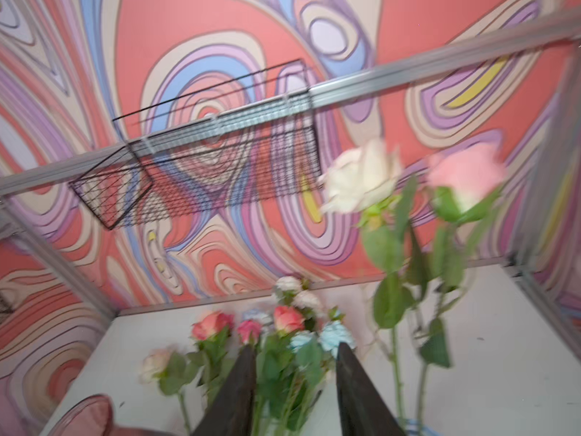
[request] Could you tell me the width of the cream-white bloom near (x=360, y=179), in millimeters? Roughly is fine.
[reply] I'd say 72 mm.
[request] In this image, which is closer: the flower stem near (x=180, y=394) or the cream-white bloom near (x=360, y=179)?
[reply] Looks like the cream-white bloom.
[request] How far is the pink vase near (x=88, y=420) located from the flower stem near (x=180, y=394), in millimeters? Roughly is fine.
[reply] Around 214 mm, point to point.
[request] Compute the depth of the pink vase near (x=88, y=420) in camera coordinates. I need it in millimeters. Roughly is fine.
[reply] It's roughly 362 mm from the lens.
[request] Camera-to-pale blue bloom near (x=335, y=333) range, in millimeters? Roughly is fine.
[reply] 443 mm or so.
